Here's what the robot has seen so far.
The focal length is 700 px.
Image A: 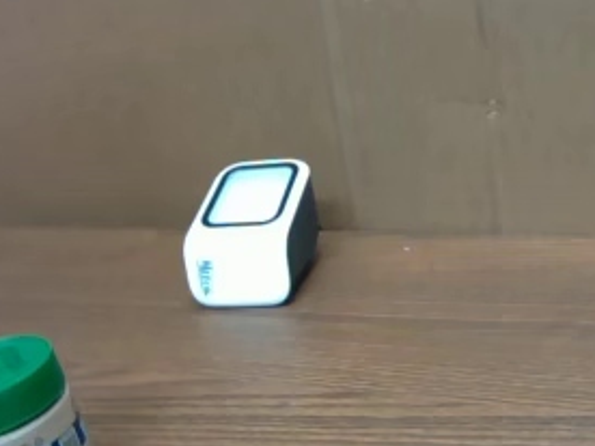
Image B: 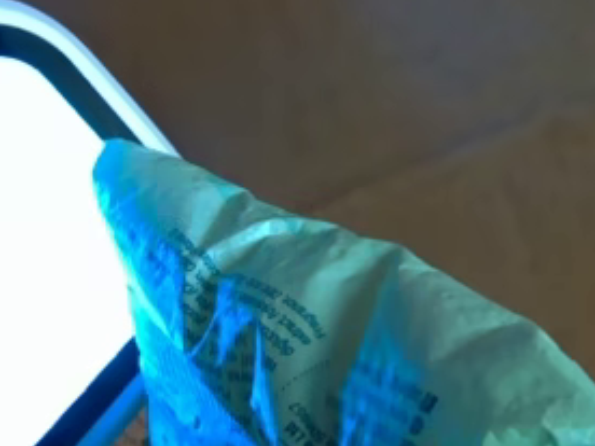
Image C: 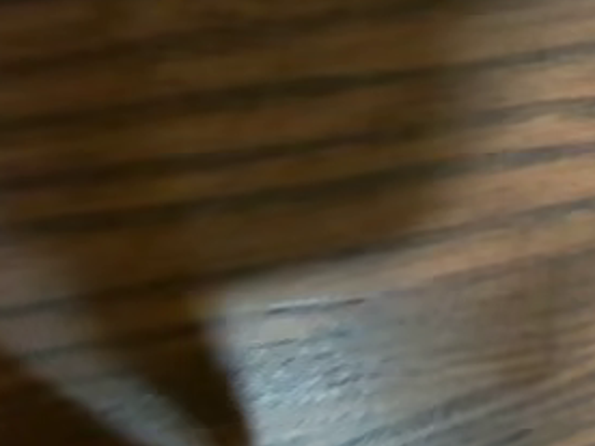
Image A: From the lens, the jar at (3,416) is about 14.6 in away.
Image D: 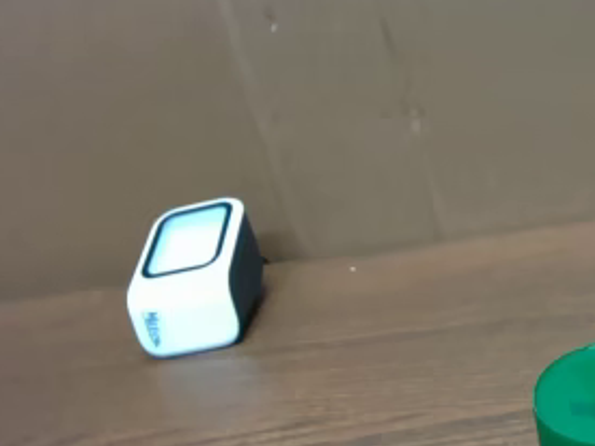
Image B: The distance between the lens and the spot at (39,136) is 6.0 in.
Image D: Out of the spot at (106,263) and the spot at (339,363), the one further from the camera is the spot at (106,263).
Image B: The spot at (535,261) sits 8.5 in from the camera.
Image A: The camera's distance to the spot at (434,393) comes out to 16.7 in.
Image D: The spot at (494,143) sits 23.5 in from the camera.
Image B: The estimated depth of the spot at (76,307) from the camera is 6.0 in.
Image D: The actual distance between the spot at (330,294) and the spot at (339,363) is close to 4.8 in.
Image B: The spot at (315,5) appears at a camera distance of 8.3 in.
